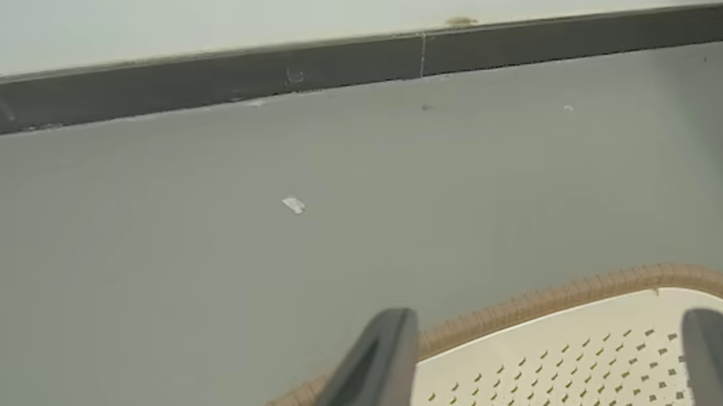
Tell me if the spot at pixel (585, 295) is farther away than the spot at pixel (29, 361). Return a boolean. false
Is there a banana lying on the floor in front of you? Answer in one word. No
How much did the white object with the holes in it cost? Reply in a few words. Can't tell from the photo.
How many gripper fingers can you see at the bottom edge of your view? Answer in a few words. Two gripper fingers.
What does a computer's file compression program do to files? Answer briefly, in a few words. Makes them take less space.
